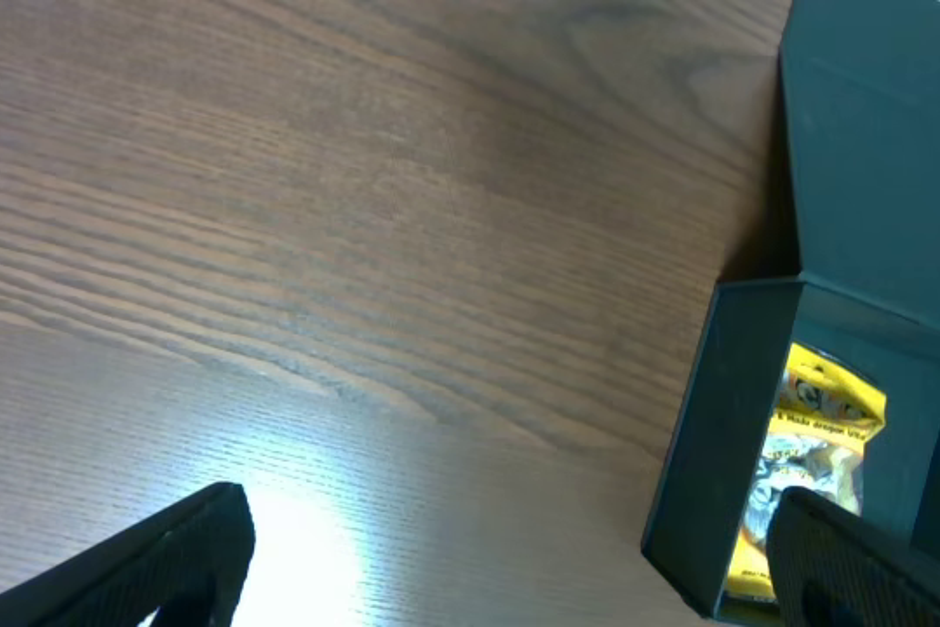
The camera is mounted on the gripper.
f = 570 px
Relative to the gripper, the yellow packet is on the right.
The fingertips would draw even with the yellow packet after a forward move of 8.6 inches.
